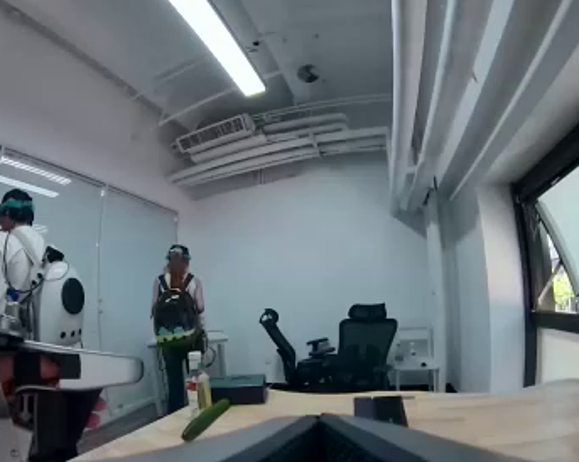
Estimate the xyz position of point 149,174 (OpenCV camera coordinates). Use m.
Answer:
(-1.689, -0.732, 3.004)

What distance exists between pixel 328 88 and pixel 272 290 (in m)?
2.254

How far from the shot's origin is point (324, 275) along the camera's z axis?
2.698 meters

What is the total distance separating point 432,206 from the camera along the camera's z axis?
6.752 ft

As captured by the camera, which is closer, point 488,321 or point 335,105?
point 488,321

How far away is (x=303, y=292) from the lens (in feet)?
8.972

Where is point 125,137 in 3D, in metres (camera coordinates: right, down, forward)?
(-1.851, -1.127, 2.722)

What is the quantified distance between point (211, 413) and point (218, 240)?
9.196 ft

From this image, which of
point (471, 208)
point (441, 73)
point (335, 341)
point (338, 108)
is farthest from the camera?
point (338, 108)

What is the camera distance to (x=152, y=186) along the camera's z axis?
3036 millimetres

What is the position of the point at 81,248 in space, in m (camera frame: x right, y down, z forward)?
(-1.955, 0.073, 2.103)

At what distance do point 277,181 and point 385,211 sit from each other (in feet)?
4.431

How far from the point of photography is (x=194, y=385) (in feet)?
2.110

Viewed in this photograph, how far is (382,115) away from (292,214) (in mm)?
1480

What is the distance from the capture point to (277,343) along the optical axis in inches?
82.17

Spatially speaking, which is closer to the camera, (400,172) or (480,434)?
(480,434)

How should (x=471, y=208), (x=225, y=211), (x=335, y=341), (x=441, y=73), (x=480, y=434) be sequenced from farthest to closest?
(x=225, y=211)
(x=335, y=341)
(x=471, y=208)
(x=441, y=73)
(x=480, y=434)

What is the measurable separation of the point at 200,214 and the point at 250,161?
109.6 cm

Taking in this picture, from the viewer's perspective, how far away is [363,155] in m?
2.914

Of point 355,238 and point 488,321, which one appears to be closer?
point 488,321

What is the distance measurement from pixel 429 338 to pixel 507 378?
998 millimetres

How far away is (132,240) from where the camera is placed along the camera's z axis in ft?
8.713

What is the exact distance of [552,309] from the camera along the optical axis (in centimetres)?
104.1
